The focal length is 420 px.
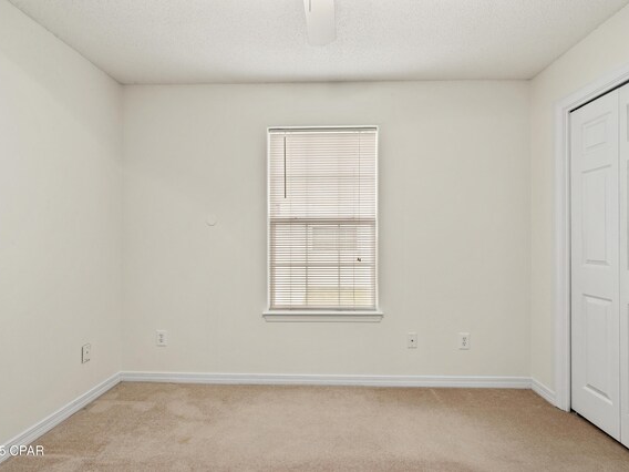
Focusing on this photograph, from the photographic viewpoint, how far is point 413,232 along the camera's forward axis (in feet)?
11.6

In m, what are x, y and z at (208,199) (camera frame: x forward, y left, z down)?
(3.61, 0.91, -0.31)

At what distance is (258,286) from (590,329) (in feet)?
8.12

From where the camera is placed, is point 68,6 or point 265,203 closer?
point 68,6

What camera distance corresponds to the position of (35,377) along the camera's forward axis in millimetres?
2614

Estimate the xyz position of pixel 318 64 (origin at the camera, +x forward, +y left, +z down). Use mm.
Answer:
(3234, -31, -1325)

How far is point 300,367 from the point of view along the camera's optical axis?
3.57 m

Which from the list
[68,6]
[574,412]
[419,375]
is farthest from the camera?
[419,375]

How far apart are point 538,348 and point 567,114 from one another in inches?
71.5

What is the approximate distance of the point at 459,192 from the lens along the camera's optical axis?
3.51 metres

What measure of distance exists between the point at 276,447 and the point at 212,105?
2.72 metres

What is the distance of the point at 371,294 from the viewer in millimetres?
3562

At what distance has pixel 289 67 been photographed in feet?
10.8

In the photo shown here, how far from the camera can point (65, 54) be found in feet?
9.54

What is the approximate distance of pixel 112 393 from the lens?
3.34 meters

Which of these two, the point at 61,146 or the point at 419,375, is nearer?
the point at 61,146

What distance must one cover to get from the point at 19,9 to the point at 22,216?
1212 millimetres

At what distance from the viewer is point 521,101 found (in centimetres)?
348

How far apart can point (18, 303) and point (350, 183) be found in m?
2.46

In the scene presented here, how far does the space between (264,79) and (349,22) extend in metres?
1.12

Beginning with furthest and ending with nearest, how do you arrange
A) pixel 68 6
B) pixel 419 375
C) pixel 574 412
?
1. pixel 419 375
2. pixel 574 412
3. pixel 68 6

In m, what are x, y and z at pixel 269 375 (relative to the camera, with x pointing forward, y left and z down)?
(3.56, 0.38, 1.18)
